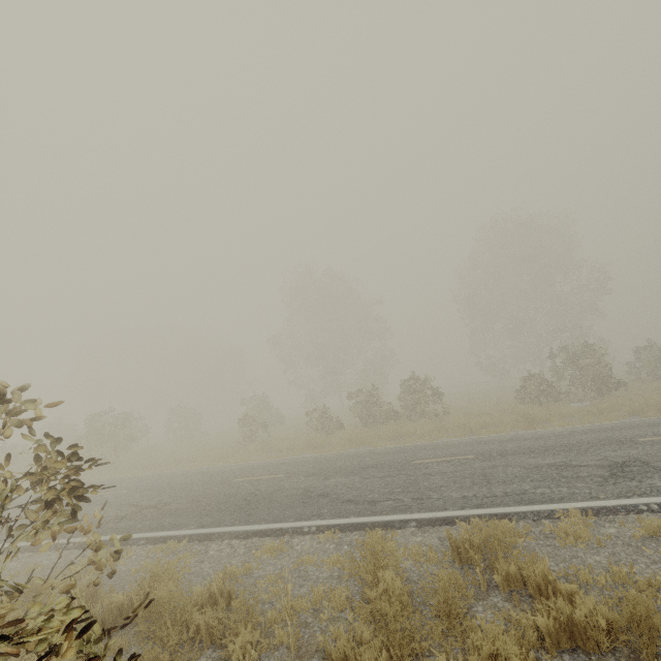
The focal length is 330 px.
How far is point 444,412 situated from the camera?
778 inches

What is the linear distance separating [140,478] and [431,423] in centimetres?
1399

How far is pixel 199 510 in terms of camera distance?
8.38 m

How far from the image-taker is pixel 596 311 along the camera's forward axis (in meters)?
30.5

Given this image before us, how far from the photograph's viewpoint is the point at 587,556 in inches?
178

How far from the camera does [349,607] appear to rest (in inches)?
161

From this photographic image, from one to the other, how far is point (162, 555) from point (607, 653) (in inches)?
276

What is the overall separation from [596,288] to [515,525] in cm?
3412

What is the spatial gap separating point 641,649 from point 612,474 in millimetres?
4673

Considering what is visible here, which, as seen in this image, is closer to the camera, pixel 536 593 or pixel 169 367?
pixel 536 593

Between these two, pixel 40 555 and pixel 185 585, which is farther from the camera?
pixel 40 555

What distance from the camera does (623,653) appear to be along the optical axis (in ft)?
9.91

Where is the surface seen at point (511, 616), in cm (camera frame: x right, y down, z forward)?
(200, 316, 365)

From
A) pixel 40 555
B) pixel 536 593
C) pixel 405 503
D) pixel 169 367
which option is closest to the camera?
pixel 536 593

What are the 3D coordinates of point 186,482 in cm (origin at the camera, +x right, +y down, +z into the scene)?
(-506, 535, 1162)

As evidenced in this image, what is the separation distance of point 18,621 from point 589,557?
20.0ft

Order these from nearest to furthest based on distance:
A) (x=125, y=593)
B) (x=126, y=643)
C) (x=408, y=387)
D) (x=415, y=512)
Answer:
(x=126, y=643) → (x=125, y=593) → (x=415, y=512) → (x=408, y=387)

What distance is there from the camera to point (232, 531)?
691 centimetres

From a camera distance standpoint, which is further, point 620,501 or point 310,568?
point 620,501

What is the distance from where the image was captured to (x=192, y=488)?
10703 mm

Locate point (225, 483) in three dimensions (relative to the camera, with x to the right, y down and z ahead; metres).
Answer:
(-3.36, 4.92, 10.59)
